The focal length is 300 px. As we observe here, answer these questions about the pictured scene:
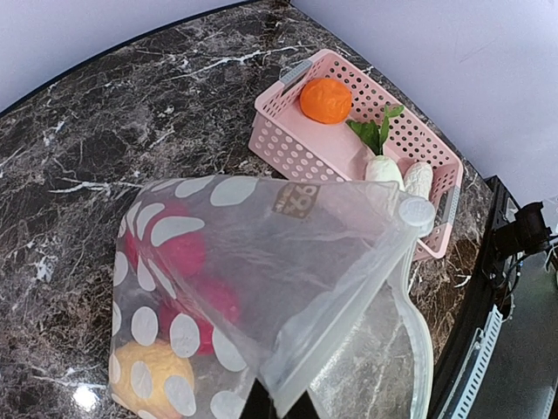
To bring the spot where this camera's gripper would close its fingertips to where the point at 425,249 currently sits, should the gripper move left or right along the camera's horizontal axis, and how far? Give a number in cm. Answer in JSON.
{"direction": "right", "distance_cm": 18.0}

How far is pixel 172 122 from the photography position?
0.38 metres

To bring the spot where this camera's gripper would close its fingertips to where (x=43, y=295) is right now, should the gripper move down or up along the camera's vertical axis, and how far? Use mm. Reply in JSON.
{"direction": "down", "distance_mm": 37}

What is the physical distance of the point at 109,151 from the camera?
334 millimetres

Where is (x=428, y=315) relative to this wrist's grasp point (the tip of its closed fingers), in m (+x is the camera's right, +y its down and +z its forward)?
(0.230, 0.101, 0.292)

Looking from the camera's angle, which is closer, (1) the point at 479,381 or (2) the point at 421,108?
(1) the point at 479,381

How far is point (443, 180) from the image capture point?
43.6 centimetres

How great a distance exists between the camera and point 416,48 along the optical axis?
55.3cm

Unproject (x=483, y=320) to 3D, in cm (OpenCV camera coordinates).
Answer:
(37.6, 19.4, 41.4)

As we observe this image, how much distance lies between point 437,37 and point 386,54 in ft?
0.44

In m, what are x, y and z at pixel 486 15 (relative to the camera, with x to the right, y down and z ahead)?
(0.436, -0.397, 0.406)

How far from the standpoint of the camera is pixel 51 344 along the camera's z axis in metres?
0.23

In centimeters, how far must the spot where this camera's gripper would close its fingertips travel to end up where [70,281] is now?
27.8

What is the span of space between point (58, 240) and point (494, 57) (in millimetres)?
811

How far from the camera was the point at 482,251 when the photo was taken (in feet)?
1.57

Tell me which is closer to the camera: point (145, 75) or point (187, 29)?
point (145, 75)

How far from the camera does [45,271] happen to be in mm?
258

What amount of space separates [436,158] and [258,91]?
0.32m

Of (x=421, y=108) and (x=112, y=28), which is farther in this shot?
(x=421, y=108)

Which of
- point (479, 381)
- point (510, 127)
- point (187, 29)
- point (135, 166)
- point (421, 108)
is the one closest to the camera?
point (135, 166)

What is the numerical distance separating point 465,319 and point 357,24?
660 millimetres

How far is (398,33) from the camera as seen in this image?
552 mm

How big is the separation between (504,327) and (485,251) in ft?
0.52

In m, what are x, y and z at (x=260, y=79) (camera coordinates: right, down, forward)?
(-0.019, -0.215, 0.461)

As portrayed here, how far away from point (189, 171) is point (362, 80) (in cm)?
30.0

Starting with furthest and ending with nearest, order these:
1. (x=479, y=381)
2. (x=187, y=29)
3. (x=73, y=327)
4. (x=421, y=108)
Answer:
1. (x=421, y=108)
2. (x=187, y=29)
3. (x=479, y=381)
4. (x=73, y=327)

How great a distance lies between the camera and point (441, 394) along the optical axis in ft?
1.10
